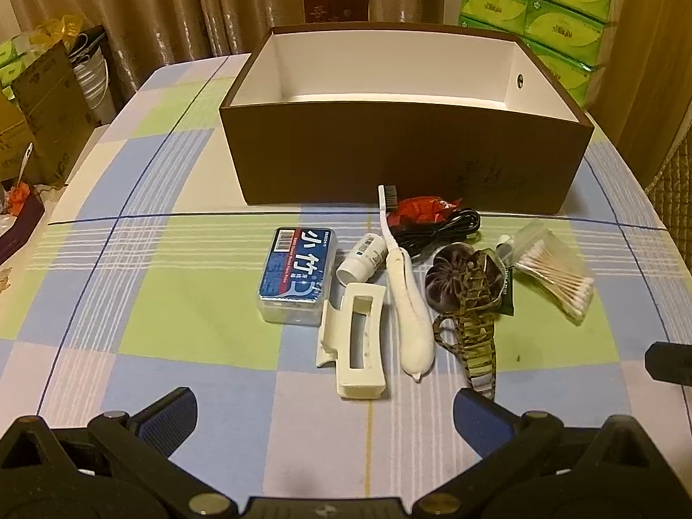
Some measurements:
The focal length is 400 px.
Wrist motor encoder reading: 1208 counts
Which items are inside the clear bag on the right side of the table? Cotton swabs
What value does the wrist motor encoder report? 1208 counts
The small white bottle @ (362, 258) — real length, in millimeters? 55 millimetres
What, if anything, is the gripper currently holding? Nothing
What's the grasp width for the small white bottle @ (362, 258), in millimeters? 28 millimetres
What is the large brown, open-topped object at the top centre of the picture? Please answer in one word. Box
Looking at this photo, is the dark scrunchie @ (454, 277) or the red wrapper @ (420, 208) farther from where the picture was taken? The red wrapper
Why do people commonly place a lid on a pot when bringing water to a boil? A lid traps heat, so the water boils sooner.
